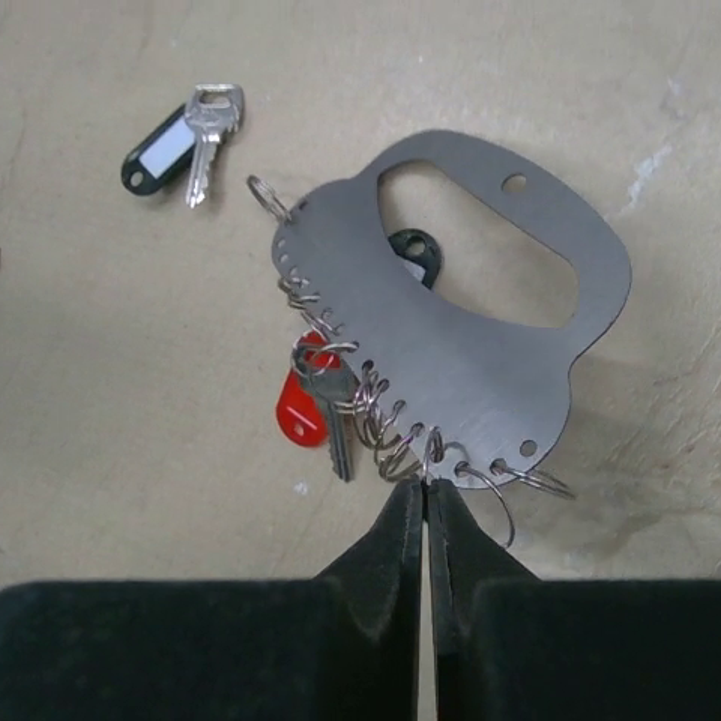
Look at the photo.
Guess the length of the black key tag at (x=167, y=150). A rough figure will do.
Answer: Approximately 4 centimeters.
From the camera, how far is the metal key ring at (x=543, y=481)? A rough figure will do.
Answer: Approximately 22 centimeters.
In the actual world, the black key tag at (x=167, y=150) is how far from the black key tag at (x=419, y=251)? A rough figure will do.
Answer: Approximately 12 centimeters.
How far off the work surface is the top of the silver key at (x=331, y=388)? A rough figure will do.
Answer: Approximately 3 centimeters.
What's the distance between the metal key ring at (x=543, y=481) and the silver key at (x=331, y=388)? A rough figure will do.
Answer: Approximately 8 centimeters.
